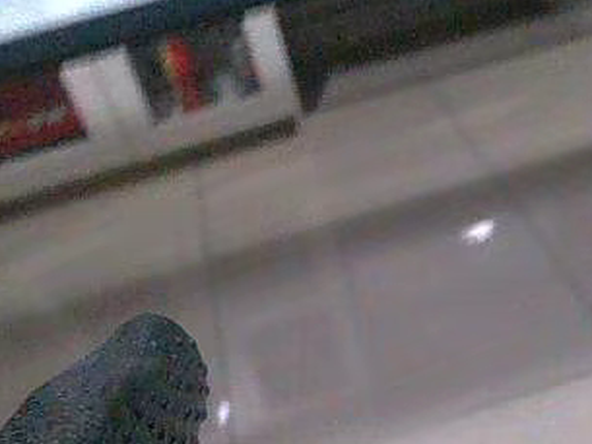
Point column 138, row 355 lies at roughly eighty-eight millimetres from the camera.
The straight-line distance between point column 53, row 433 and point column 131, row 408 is eleven millimetres.
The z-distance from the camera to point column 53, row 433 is sixty-nine millimetres.
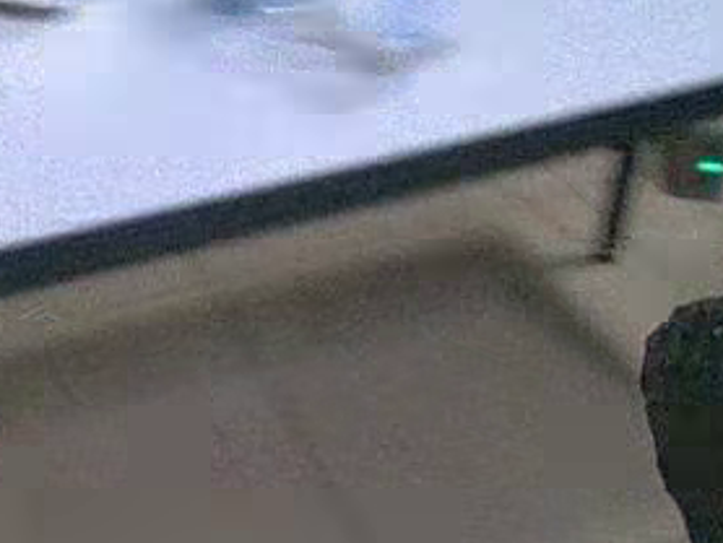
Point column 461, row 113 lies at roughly three hundred twenty-five millimetres from the camera.
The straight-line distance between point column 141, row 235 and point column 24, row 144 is fifty-three millimetres.
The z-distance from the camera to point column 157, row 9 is three hundred sixty-eight millimetres.
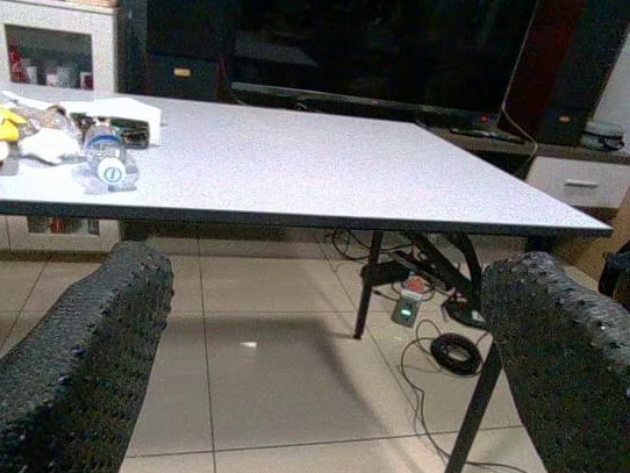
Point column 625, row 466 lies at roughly sixty-seven millimetres from the camera.
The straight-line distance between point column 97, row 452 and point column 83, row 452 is four millimetres.
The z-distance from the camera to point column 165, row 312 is one hundred millimetres.
